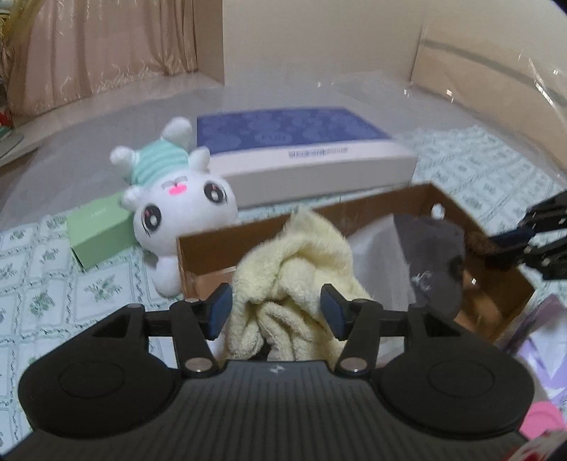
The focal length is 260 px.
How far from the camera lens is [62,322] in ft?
0.692

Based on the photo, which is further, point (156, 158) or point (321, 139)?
point (321, 139)

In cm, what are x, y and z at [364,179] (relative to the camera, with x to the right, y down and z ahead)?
(13.8, -7.0, 39.4)

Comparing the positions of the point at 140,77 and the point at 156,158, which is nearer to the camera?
the point at 156,158

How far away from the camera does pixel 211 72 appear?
3.818 feet

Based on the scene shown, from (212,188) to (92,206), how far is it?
0.187m

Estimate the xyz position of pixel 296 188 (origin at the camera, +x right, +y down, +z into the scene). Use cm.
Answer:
(2.9, -5.1, 36.8)

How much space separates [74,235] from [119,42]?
163.9cm

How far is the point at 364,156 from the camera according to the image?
0.375 metres

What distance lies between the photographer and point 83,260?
0.265 metres

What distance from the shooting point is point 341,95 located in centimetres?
86.4

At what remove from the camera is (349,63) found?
1172mm

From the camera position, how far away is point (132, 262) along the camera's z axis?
0.290 m

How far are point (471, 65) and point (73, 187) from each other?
1792mm

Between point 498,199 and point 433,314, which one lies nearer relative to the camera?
point 433,314

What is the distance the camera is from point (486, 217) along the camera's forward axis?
368mm

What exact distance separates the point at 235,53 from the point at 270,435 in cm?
119.1
